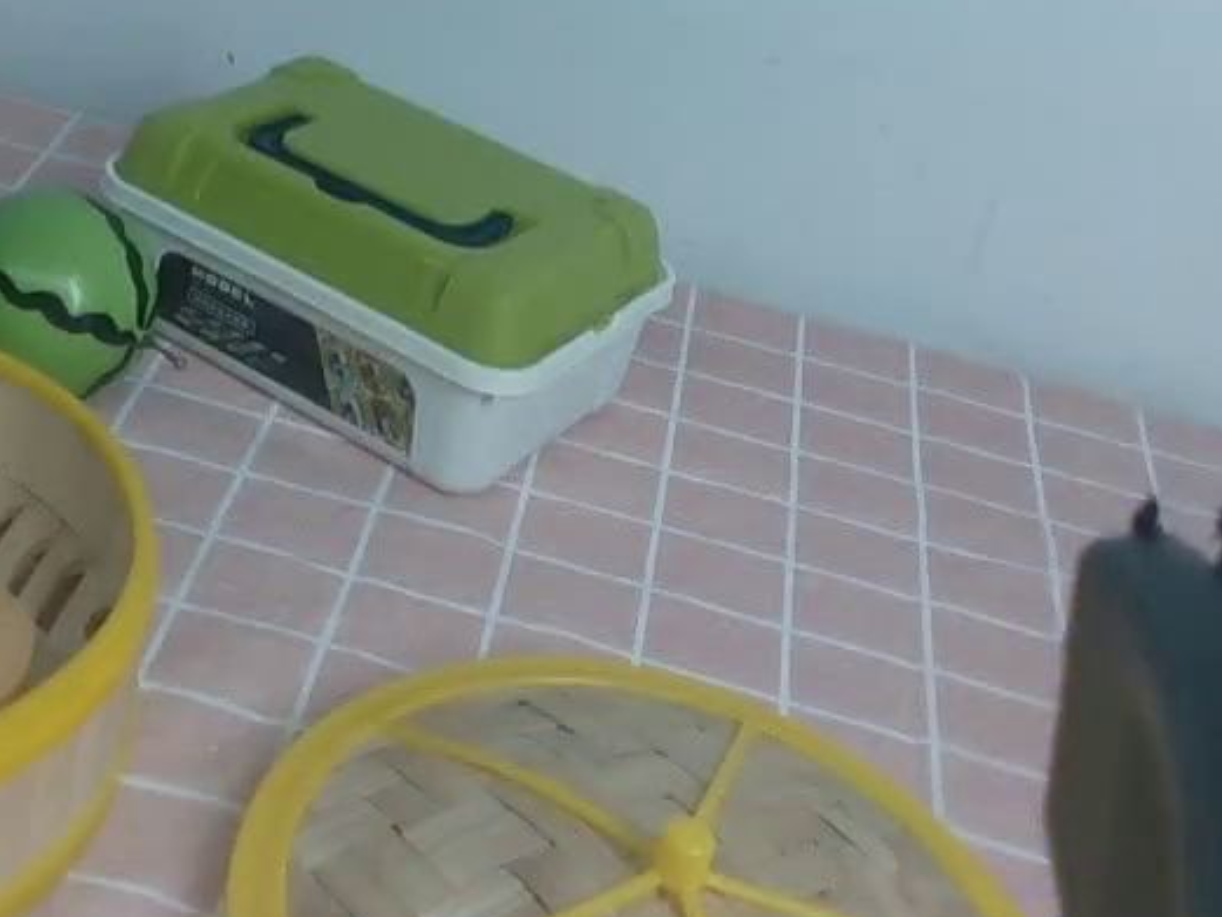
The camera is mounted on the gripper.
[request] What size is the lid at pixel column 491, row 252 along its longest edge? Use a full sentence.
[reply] The true length of the lid at pixel column 491, row 252, not its pixel size, is 18.3 cm.
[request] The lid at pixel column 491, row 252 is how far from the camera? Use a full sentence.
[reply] Looking through the camera, the lid at pixel column 491, row 252 is about 73.1 cm away.
